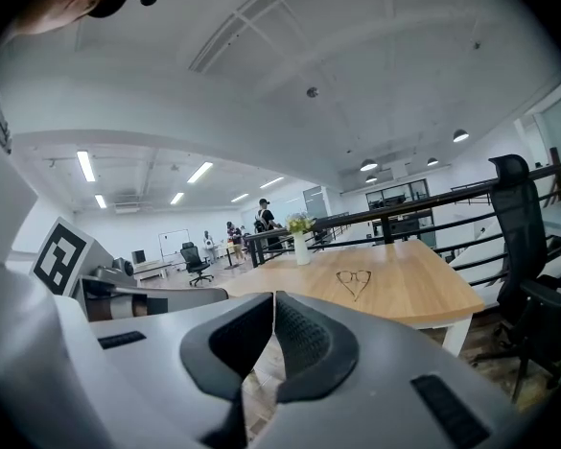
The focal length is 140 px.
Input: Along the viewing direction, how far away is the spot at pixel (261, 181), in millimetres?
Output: Approximately 5486 millimetres
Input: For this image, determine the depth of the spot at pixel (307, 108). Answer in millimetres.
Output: Approximately 2589 millimetres
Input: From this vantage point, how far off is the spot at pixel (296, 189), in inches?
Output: Approximately 221.5 inches
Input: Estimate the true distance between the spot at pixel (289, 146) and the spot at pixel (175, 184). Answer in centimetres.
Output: Approximately 408.2 centimetres
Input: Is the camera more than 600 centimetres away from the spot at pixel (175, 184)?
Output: Nope
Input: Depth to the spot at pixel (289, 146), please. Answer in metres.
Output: Approximately 2.929 metres
